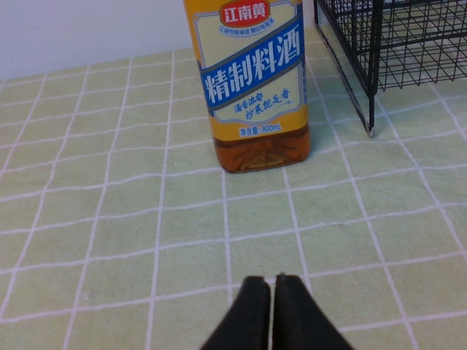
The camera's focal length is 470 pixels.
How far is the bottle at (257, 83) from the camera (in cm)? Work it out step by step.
True size ≈ 7.1 cm
Edge pixels: (202, 86), (305, 81)
Apparent size = √((305 - 202)² + (86 - 81)²) = 103 px
Depth = focal length · true size / apparent size = 470 · 7.1 / 103 = 32.4 cm
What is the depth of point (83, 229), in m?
0.340
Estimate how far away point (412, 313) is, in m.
0.261
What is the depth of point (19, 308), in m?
0.293
